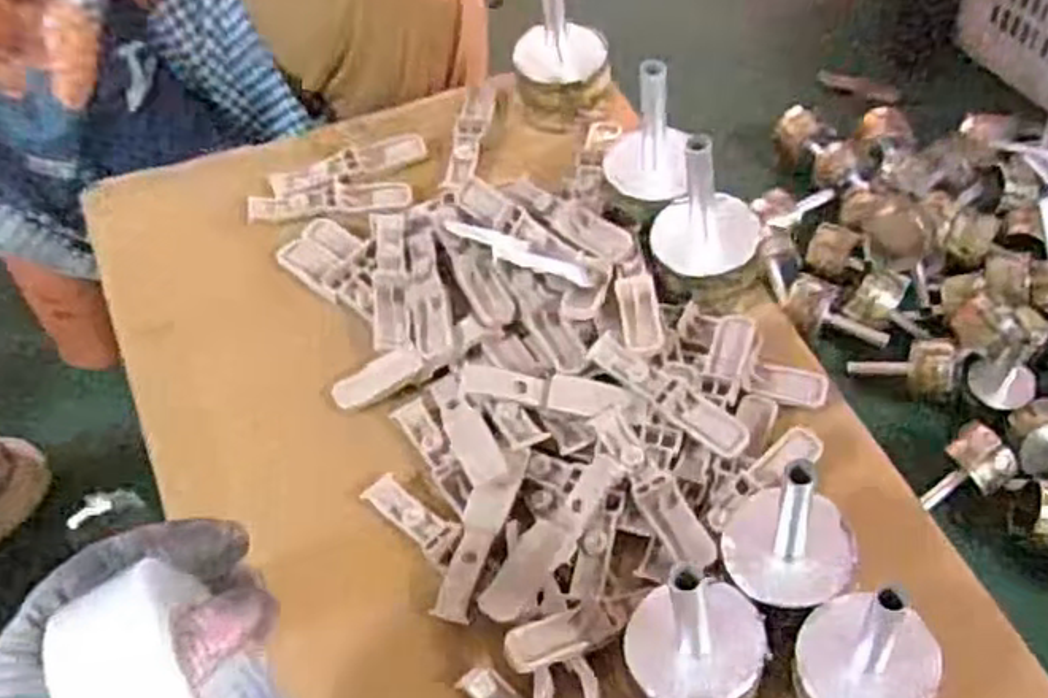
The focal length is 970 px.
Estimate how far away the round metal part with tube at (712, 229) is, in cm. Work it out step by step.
Opposite edges: (703, 136), (703, 301)
Physical span ≈ 9.1 cm
Span in the image = 301 − 136 = 165 px
Distance from the camera = focal length × physical span / span in the image = 970 × 9.1 / 165 = 53.5 cm
